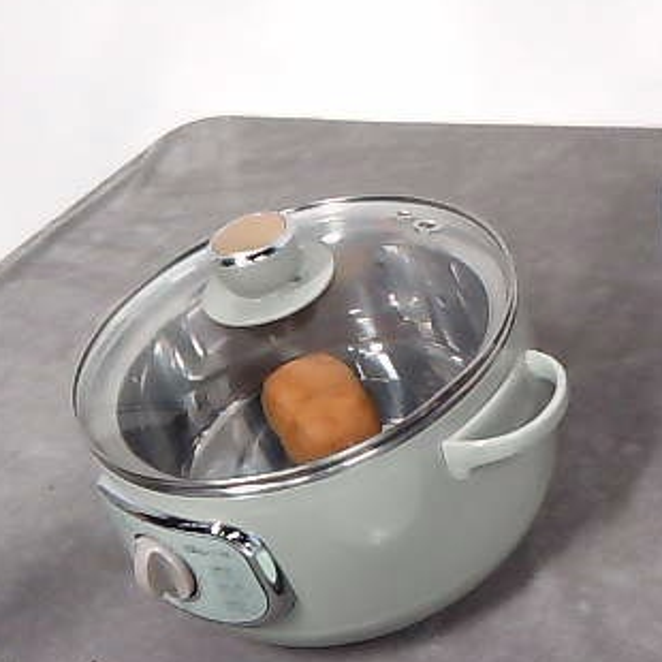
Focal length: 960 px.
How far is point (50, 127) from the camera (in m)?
1.306
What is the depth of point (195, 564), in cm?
45.7
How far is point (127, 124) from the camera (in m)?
1.216
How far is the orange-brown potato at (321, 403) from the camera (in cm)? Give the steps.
True size ≈ 5.4 cm
Endpoints: (274, 427), (360, 384)
Apparent size = √((360 − 274)² + (427 − 384)²) = 96 px
Depth = focal length × true size / apparent size = 960 × 5.4 / 96 = 54.0 cm
